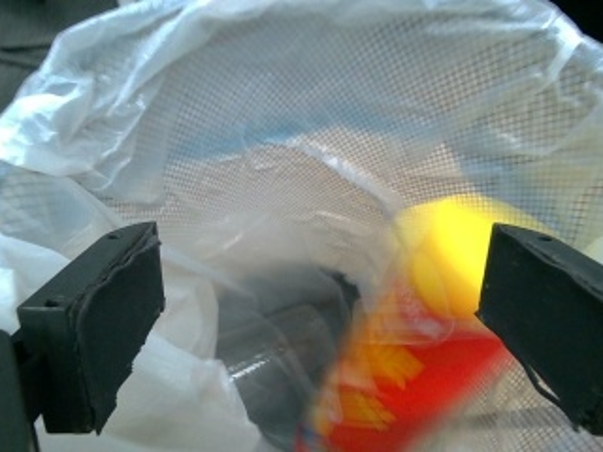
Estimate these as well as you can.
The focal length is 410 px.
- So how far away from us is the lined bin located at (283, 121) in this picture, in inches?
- Depth: 9.2 in.
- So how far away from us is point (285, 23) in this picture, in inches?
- Depth: 7.2 in.
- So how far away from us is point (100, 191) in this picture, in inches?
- Depth: 6.1 in.
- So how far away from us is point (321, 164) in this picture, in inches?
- Depth: 10.0 in.
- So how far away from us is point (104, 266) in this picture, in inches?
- Depth: 2.9 in.
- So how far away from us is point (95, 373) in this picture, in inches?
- Depth: 2.7 in.
